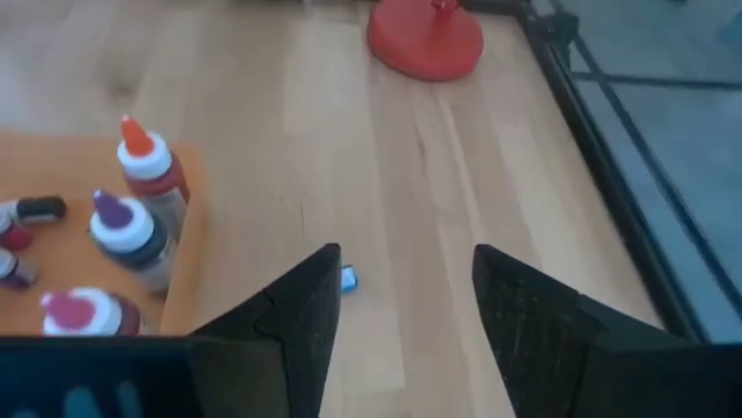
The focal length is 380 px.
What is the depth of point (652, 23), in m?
2.48
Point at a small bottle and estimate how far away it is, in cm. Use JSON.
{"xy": [151, 163], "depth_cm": 22.7}
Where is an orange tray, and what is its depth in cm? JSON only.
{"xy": [63, 166], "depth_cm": 27.8}
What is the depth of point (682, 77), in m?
2.22
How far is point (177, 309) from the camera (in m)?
0.24
